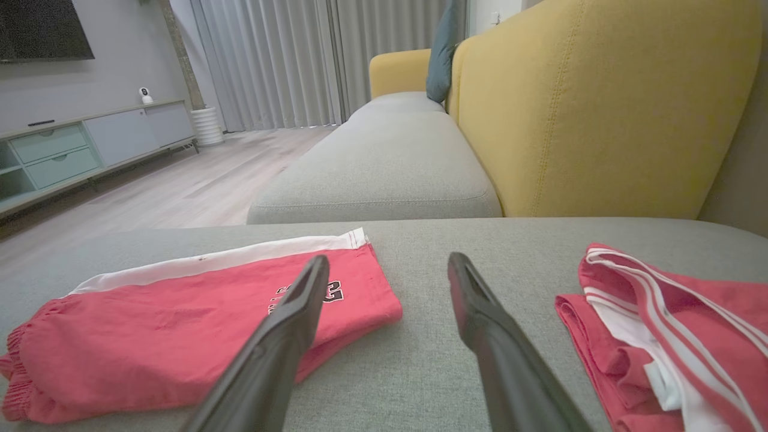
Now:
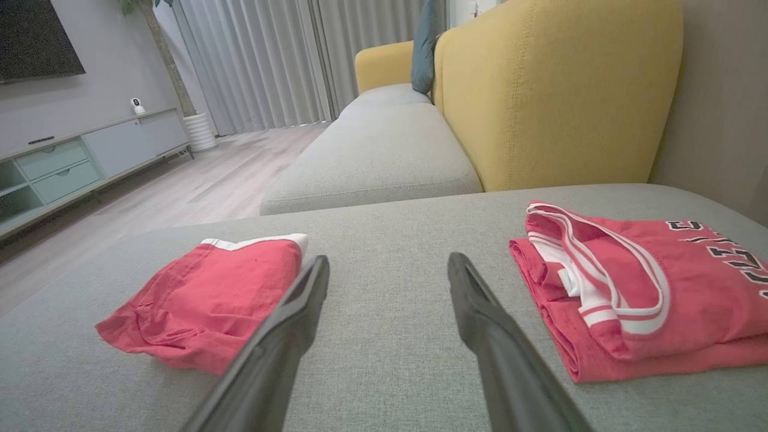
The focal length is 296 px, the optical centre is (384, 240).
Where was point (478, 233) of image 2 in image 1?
[509, 277]
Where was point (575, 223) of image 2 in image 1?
[662, 286]
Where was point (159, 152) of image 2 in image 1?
[163, 144]
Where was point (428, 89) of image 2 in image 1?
[443, 98]
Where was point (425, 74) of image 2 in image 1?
[441, 82]
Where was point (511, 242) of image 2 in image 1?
[559, 299]
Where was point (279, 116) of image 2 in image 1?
[289, 116]
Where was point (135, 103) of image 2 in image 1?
[144, 93]
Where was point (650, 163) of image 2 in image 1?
[703, 196]
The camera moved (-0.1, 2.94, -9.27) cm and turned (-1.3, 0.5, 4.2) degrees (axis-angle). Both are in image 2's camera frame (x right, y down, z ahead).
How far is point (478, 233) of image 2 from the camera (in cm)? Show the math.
In image 1: (509, 277)
Lens distortion: small
With the camera's turn undone = (509, 277) rotated by (1.3, -0.5, -4.2) degrees = (508, 261)
Disparity in x = 508 - 478 = 30 px
Pixels from centre = 508 - 384 = 124 px
Depth = (focal length * move right - pixels from centre * move ahead) / disparity = (296 * (-0.1) - 124 * (-9.27)) / 30 = (-29.6 - (-1149.48)) / 30 = 1119.88 / 30 = 37.3 cm
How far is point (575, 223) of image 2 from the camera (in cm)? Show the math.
In image 1: (662, 286)
Lens distortion: too large to triangulate
Depth by eye: about 29.2 cm
